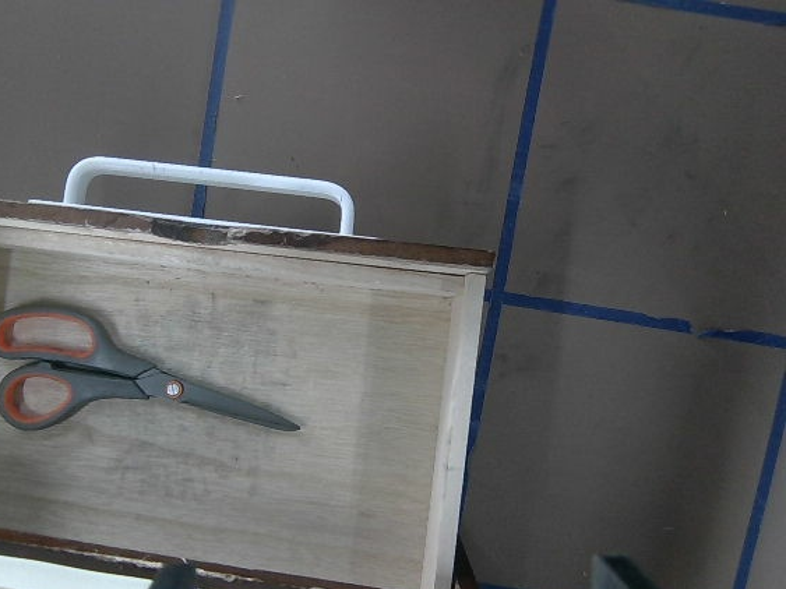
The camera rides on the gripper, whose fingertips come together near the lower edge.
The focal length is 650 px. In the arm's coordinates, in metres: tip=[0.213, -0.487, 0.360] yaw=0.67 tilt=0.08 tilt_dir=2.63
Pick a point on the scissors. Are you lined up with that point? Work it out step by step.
Scissors: at (95, 370)
Going straight down, the gripper lands at: (376, 417)
Offset right in the picture ~ -0.172 m
Offset up in the picture ~ 0.032 m
Picture right, in the arm's axes = (cos(yaw), sin(yaw)) = (cos(0.67), sin(0.67)) = (0.784, 0.621)
Picture up, in the arm's axes = (-sin(yaw), cos(yaw)) = (-0.621, 0.784)
Move = offset right * picture right + offset up * picture up = -0.172 * (0.784, 0.621) + 0.032 * (-0.621, 0.784) = (-0.155, -0.082) m
Target = tip + move = (0.213, -0.487) + (-0.155, -0.082) = (0.058, -0.569) m
Distance to move = sqrt((-0.155)**2 + (-0.082)**2) = 0.175 m
Lined up (within 0.02 m)? 0.175 >= 0.02, so no
